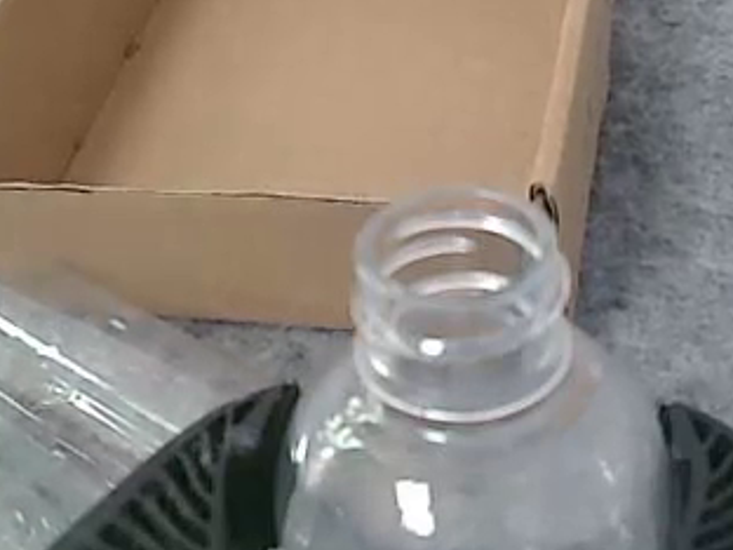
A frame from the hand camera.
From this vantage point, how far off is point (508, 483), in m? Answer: approximately 0.105 metres
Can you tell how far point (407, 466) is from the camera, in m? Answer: approximately 0.106 metres
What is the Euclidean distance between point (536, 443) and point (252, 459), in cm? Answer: approximately 3.1 centimetres
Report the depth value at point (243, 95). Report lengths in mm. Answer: approximately 335 millimetres
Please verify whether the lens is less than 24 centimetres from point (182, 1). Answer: no
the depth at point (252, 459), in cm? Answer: approximately 11.5 centimetres
